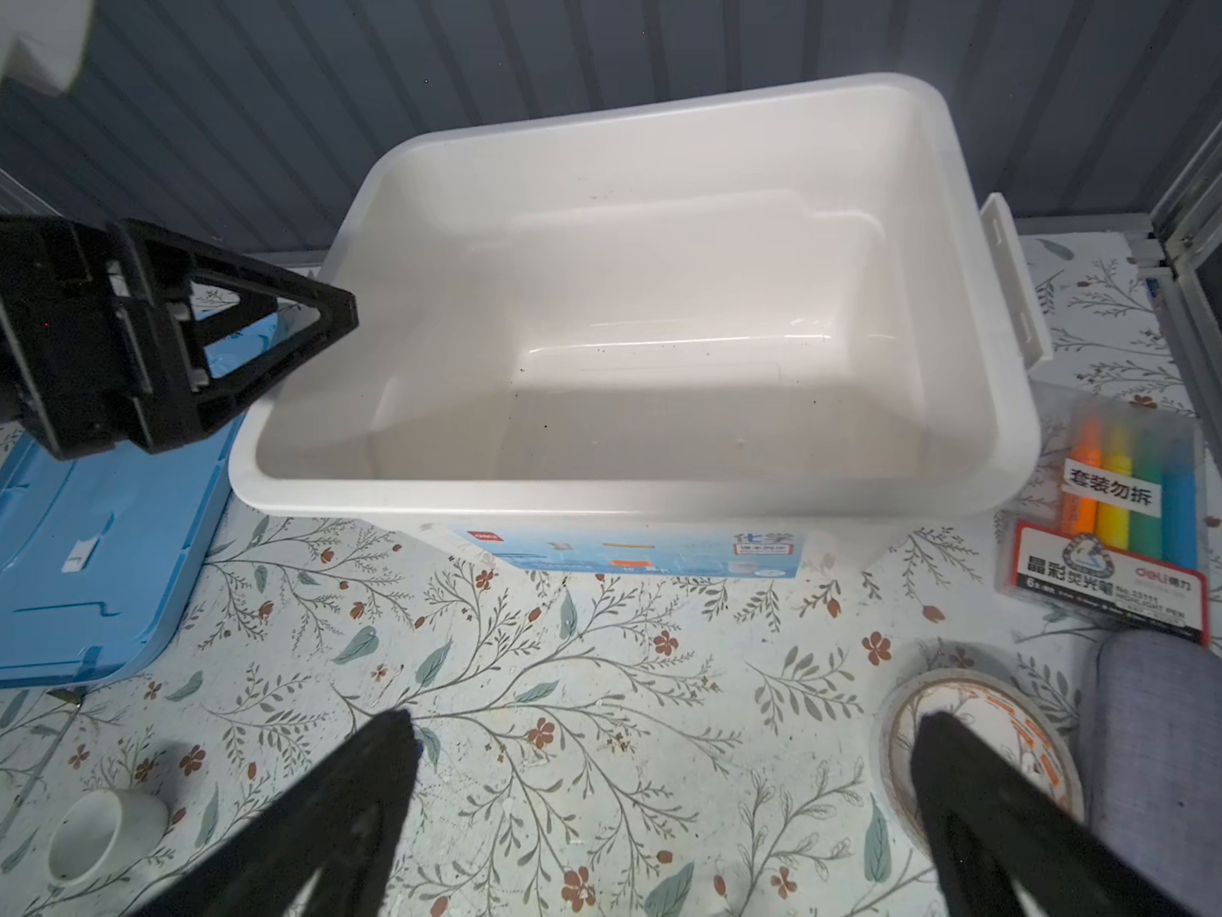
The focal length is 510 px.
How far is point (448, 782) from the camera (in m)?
0.31
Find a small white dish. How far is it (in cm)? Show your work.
Position in the image: (114, 826)
Endpoints: (90, 792), (118, 871)
Size in pixels = sqrt((118 - 90)^2 + (871 - 792)^2) = 84 px
Real size: about 4.7 cm
Distance from the camera = focal length * real size / size in pixels = 510 * 4.7 / 84 = 28.5 cm
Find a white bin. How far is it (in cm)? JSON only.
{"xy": [679, 358], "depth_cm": 42.0}
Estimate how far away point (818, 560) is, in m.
0.28
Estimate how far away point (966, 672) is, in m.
0.27
